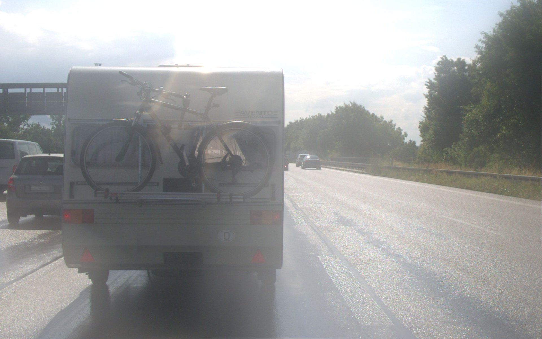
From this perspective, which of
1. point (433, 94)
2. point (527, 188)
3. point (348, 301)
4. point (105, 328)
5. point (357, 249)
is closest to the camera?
point (105, 328)

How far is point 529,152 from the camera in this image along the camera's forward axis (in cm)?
5345

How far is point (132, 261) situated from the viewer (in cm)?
922

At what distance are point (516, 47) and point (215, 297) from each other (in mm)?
41245

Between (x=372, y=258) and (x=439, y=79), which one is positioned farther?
(x=439, y=79)

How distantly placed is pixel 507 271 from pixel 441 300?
281 centimetres

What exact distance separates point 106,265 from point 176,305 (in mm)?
797

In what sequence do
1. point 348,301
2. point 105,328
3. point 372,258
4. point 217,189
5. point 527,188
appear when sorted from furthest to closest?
1. point 527,188
2. point 372,258
3. point 348,301
4. point 105,328
5. point 217,189

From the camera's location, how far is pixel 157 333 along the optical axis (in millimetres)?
8558

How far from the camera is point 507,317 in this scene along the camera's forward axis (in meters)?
9.13

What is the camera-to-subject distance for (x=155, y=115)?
29.4 feet

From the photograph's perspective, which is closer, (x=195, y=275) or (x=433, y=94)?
(x=195, y=275)

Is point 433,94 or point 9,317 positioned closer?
point 9,317

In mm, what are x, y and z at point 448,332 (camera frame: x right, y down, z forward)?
(1546, 1419, 8315)

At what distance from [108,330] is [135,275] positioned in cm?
61

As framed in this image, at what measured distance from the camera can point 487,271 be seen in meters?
12.6

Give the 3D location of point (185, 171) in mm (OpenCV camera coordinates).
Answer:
(-776, 49, 9027)

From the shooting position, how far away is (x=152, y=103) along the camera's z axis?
8.92 meters

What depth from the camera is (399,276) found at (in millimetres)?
12377

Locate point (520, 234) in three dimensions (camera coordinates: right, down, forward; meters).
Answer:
(4.82, 1.31, 18.54)

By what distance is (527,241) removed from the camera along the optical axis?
17.2 meters

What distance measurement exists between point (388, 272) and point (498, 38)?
38.9 metres

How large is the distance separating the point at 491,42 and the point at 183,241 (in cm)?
4217
